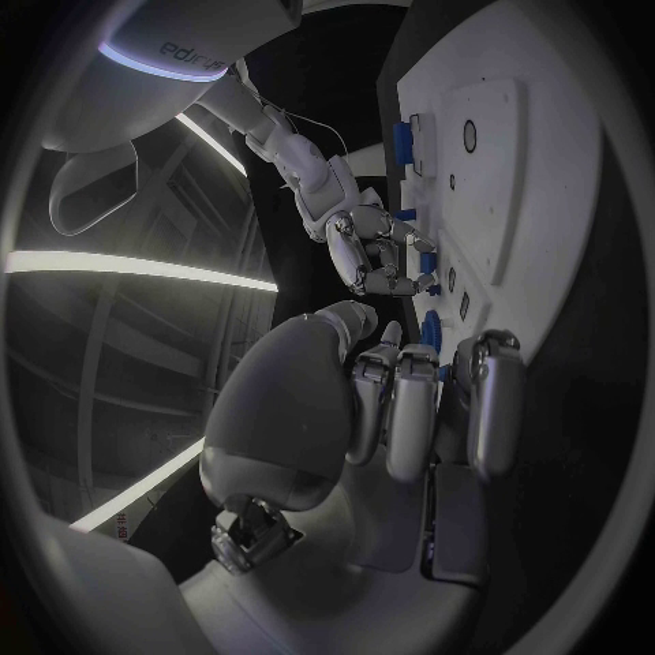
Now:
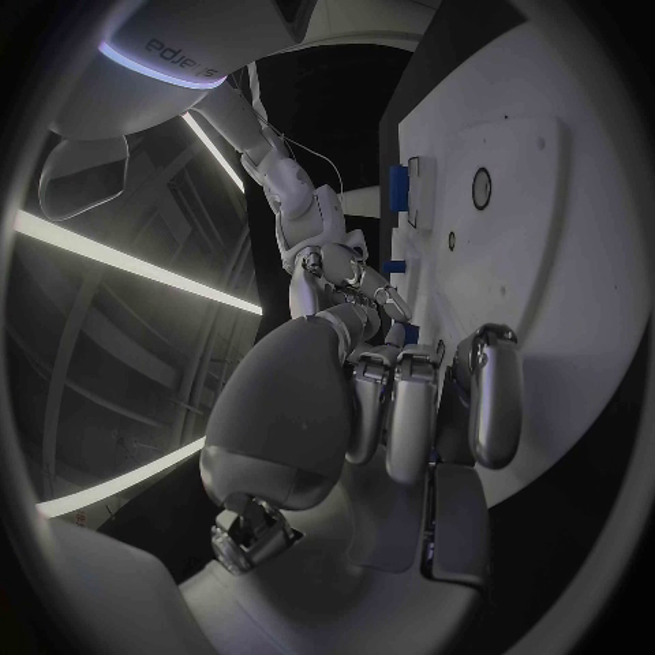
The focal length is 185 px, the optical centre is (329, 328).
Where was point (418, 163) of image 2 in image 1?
[418, 119]
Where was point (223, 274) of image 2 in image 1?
[234, 259]
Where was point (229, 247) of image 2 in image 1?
[237, 231]
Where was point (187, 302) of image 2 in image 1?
[202, 292]
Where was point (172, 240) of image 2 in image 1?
[180, 236]
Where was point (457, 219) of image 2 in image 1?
[455, 163]
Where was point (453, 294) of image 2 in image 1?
[458, 225]
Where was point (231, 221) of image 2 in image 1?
[235, 205]
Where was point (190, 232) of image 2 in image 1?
[196, 224]
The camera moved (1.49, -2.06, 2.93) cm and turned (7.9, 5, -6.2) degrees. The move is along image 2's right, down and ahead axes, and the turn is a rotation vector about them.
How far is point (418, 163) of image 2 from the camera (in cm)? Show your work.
In image 1: (418, 119)
Lens distortion: too large to triangulate
Estimated depth ≈ 13.5 cm
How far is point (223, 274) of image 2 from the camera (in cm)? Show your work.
In image 1: (234, 259)
Lens distortion: too large to triangulate
Estimated depth ≈ 321.3 cm
